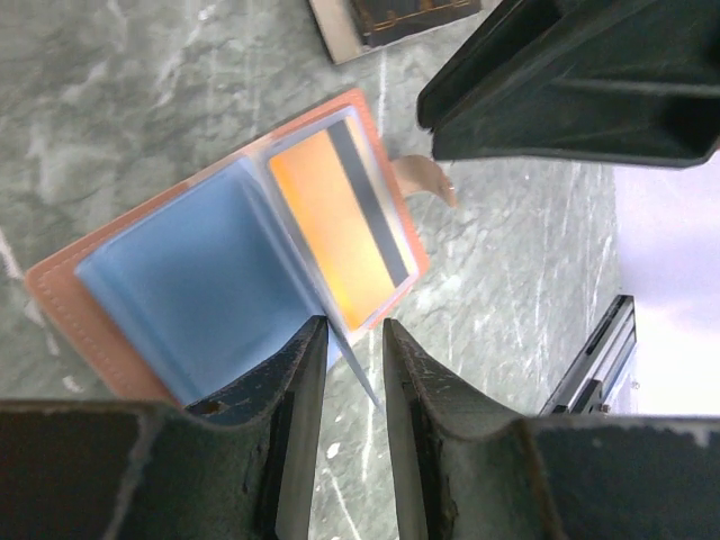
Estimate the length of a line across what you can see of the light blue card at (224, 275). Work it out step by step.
Actual size ~ 6.8 cm
Edges: (127, 338), (286, 237)
Apparent size = sqrt((286 - 127)**2 + (338 - 237)**2) = 188 px
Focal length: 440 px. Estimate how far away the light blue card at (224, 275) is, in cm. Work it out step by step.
Depth = focal length * actual size / apparent size = 440 * 6.8 / 188 = 15.9 cm
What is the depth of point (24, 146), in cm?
12.3
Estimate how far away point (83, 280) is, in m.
0.129
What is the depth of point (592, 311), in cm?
50.5
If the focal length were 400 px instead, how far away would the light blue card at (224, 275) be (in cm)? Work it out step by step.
Depth = focal length * actual size / apparent size = 400 * 6.8 / 188 = 14.5 cm
